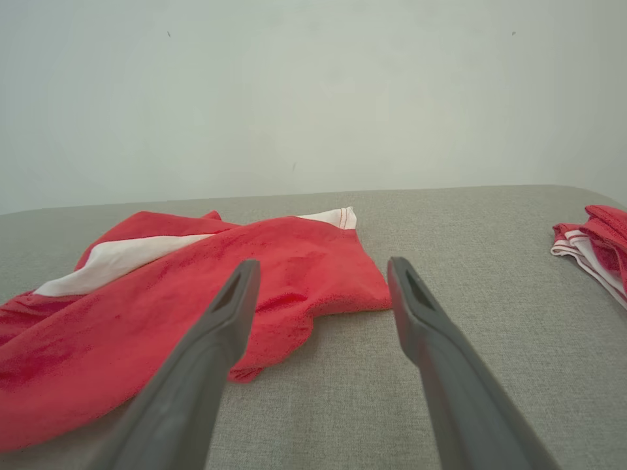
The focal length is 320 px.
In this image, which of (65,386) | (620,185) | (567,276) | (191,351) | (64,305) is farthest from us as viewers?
(620,185)

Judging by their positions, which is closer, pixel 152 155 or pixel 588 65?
pixel 588 65

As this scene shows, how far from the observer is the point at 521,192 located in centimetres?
42.8

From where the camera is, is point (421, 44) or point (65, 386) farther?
point (421, 44)

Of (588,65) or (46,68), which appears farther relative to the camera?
(46,68)

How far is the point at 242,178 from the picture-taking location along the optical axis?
2.276ft

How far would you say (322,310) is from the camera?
205 millimetres

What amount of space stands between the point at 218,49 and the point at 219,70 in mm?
34

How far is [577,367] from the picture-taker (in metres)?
0.184

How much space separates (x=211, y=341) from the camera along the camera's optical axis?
0.250 ft

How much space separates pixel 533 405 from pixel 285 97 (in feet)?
1.949

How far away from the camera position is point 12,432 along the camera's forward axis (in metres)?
0.163

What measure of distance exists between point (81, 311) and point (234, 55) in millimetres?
538

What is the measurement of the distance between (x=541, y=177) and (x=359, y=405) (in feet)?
2.061

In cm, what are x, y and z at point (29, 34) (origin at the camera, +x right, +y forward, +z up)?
(-52.6, 62.2, 37.2)

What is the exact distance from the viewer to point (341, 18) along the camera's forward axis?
546 millimetres

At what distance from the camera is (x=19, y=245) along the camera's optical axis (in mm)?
389

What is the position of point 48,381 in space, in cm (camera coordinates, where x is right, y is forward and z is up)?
(-15.2, 18.1, -8.4)

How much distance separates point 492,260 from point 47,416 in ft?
1.103

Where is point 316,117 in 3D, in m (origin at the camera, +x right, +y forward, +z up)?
(0.006, 0.620, 0.220)

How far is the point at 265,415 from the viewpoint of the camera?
18.4cm

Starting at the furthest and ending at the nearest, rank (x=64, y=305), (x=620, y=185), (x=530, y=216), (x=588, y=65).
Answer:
(x=620, y=185)
(x=588, y=65)
(x=530, y=216)
(x=64, y=305)

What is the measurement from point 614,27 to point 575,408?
635 mm
